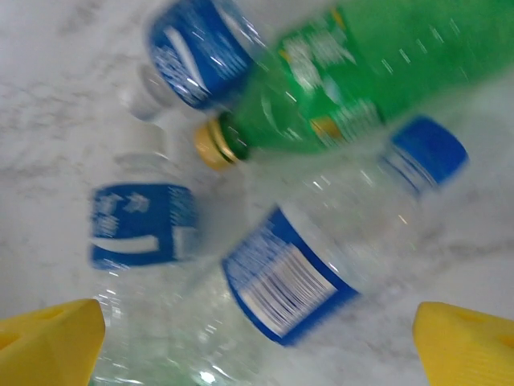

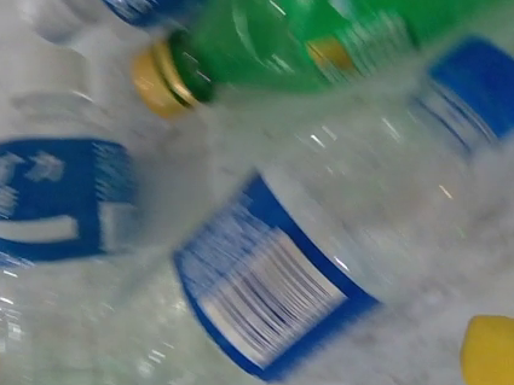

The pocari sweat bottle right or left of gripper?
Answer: left
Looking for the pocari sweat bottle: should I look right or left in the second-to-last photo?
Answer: left
